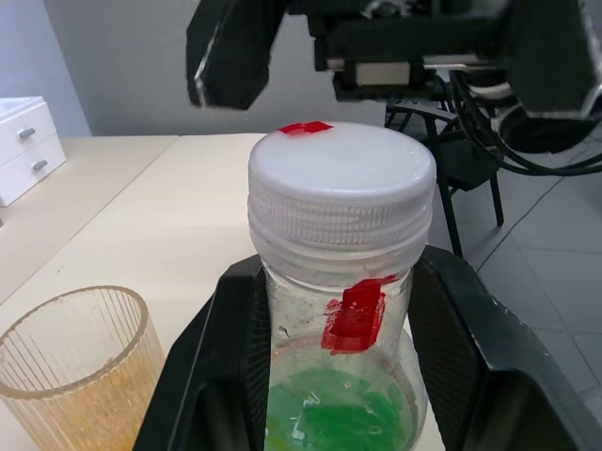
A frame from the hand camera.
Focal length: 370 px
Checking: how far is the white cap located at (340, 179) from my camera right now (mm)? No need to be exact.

61 mm

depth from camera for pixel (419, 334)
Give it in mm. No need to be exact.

80 mm

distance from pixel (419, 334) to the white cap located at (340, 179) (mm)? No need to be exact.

41 mm

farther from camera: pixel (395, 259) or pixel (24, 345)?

pixel (24, 345)

